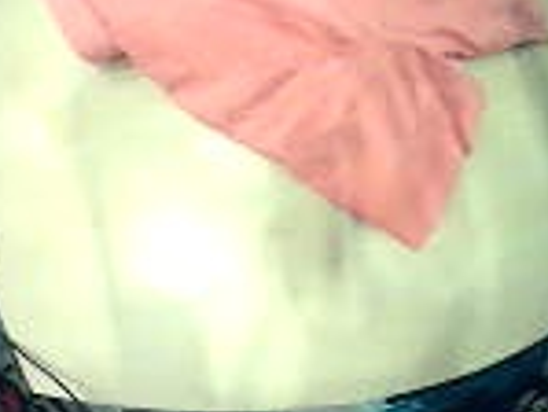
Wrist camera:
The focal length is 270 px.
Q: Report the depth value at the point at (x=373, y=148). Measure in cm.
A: The depth is 23.5 centimeters.
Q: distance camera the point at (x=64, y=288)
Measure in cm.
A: The camera is 23.7 centimeters from the point at (x=64, y=288).
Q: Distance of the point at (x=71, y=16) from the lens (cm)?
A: The point at (x=71, y=16) sits about 18.7 centimeters away.
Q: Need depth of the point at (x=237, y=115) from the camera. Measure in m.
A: It's roughly 0.226 meters from the lens.
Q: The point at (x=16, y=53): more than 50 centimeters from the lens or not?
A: No
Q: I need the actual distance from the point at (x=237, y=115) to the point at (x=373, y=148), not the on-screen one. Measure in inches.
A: Roughly 4.5 inches in a straight line.
